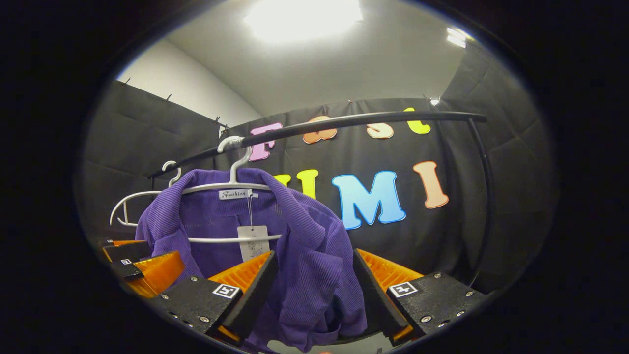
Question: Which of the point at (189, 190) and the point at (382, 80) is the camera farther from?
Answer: The point at (382, 80).

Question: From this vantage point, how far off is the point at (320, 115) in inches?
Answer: 39.8 in.

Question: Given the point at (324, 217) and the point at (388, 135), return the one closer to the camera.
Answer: The point at (324, 217).

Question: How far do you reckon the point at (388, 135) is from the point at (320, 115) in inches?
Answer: 19.1 in.

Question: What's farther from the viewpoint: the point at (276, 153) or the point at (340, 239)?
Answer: The point at (276, 153).

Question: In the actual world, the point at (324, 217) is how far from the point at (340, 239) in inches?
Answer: 2.0 in.

